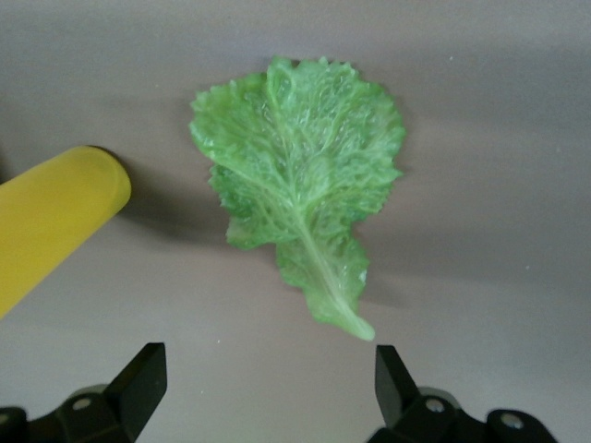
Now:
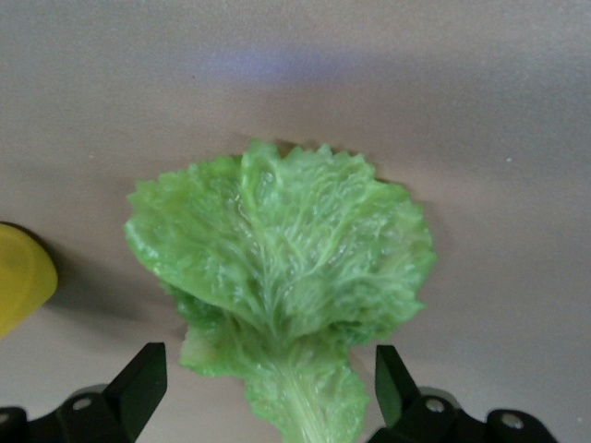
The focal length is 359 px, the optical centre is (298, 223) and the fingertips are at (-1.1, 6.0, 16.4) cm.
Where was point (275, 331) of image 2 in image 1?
[296, 199]
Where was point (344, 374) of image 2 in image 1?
[349, 242]
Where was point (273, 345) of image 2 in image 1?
[296, 212]
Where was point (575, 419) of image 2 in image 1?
[525, 266]
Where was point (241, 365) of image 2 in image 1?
[273, 236]
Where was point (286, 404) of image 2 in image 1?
[307, 263]
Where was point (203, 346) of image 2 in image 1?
[243, 230]
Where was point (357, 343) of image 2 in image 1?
[357, 219]
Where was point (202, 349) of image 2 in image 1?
[242, 232]
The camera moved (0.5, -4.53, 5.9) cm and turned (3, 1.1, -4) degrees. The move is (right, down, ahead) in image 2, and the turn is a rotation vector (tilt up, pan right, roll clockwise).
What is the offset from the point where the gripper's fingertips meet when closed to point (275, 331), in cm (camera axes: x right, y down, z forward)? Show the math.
Match in image 1: (296, 199)
Lens distortion: small
With the camera's turn undone = (296, 199) rotated by (-3, -1.1, 4) degrees = (290, 217)
Parallax in y = 217 − 331 = -114 px
Pixels from centre = 217 − 223 = -6 px
Depth = (focal length × move down − pixels from centre × move ahead) / parallax = (359 × (-4.53) − (-6) × 5.9) / (-114) = (-1626.27 − (-35.4)) / (-114) = -1590.87 / (-114) = 14.0 cm
Right of the camera = (x − centre x) × depth / focal length = (275 − 298) × 14.0 / 359 = -0.9 cm
Down from the camera = (y − centre y) × depth / focal length = (331 − 223) × 14.0 / 359 = 4.2 cm
From the fingertips = (right, down, depth) − fingertips = (-0.9, 4.2, 14.0) − (-1.1, 6.0, 16.4) = (0.2, -1.8, -2.4) cm
Between the fingers? no
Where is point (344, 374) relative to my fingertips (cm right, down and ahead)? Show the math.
Match in image 1: (349, 242)
Lens distortion: small
With the camera's turn undone = (349, 242) rotated by (-3, -1.1, 4) degrees = (340, 264)
Parallax in y = 264 − 374 = -110 px
Pixels from centre = 264 − 223 = 41 px
Depth = (focal length × move down − pixels from centre × move ahead) / parallax = (359 × (-4.53) − 41 × 5.9) / (-110) = (-1626.27 − 241.9) / (-110) = -1868.17 / (-110) = 17.0 cm
Right of the camera = (x − centre x) × depth / focal length = (344 − 298) × 17.0 / 359 = 2.2 cm
Down from the camera = (y − centre y) × depth / focal length = (374 − 223) × 17.0 / 359 = 7.2 cm
From the fingertips = (right, down, depth) − fingertips = (2.2, 7.2, 17.0) − (-1.1, 6.0, 16.4) = (3.3, 1.2, 0.6) cm
Between the fingers? maybe
